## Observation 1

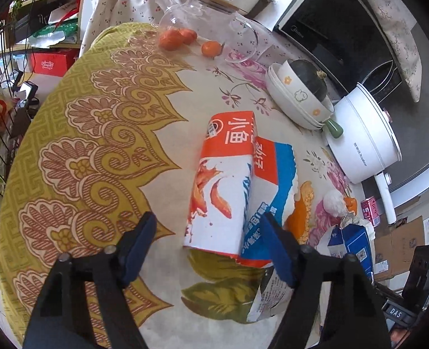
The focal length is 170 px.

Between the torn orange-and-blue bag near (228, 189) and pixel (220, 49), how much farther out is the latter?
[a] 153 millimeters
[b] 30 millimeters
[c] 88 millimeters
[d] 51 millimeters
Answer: a
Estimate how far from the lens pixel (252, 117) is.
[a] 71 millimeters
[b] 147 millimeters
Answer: b
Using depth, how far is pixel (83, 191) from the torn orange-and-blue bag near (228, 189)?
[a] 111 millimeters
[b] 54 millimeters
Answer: a
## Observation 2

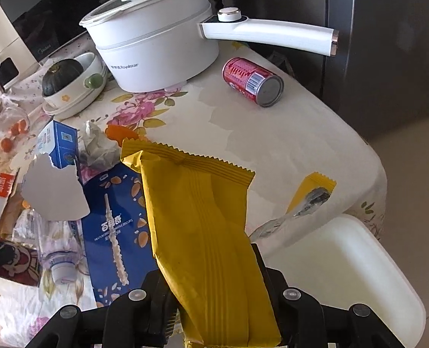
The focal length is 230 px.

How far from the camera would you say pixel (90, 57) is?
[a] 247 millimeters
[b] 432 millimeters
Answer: b
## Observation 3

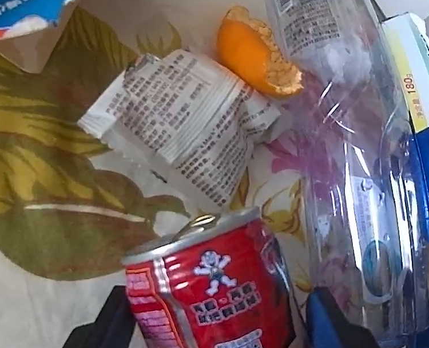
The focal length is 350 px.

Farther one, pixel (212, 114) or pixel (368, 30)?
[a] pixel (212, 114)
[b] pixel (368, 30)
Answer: b
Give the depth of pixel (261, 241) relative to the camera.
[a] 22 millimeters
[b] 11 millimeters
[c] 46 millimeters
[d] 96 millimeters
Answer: d
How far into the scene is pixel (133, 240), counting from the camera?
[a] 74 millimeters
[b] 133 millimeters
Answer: b
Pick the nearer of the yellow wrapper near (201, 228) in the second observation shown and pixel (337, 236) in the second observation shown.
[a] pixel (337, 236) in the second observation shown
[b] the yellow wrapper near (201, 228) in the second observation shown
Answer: b
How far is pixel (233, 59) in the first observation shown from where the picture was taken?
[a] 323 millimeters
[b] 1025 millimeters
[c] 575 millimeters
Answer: a
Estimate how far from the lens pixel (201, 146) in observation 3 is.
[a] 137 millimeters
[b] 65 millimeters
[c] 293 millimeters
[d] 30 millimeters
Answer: a
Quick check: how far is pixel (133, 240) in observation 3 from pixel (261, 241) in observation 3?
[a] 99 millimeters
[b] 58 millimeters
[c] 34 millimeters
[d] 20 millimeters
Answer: b
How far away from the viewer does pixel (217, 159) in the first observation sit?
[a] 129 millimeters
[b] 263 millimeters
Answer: a
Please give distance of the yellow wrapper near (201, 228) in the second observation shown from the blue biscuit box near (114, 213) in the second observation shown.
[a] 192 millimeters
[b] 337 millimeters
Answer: a
